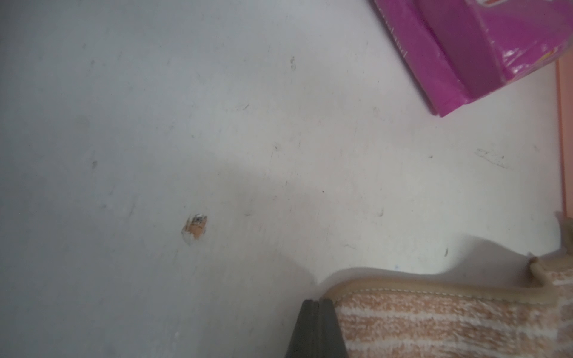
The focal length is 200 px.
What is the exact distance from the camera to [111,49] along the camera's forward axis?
0.093m

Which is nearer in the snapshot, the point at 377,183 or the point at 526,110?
the point at 377,183

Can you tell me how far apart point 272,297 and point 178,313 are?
0.040 m

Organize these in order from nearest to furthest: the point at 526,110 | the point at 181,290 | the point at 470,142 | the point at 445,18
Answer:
the point at 181,290, the point at 445,18, the point at 470,142, the point at 526,110

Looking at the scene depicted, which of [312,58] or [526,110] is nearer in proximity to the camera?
[312,58]

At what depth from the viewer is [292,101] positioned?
0.376 ft

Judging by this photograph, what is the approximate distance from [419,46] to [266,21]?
3.68 inches

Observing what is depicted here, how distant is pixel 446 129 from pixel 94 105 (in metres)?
0.205

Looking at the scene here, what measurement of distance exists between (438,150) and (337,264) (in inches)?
4.08

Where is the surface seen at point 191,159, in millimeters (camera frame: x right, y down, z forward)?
(-50, -12, 96)

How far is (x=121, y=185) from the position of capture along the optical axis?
87 millimetres

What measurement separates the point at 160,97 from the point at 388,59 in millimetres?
143

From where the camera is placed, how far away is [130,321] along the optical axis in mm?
81

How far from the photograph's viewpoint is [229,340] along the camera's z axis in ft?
0.292

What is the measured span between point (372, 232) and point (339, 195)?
0.028m

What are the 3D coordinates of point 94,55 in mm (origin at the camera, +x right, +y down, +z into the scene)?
(-92, -55, 91)

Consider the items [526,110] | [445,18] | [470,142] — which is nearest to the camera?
[445,18]

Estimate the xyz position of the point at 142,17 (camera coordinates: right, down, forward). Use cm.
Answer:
(-7.6, -7.8, 9.9)

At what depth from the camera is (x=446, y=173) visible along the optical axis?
138mm

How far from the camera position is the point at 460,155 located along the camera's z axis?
144mm

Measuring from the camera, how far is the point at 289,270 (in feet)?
0.329

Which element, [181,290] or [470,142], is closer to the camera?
[181,290]

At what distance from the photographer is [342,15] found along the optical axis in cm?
13.5
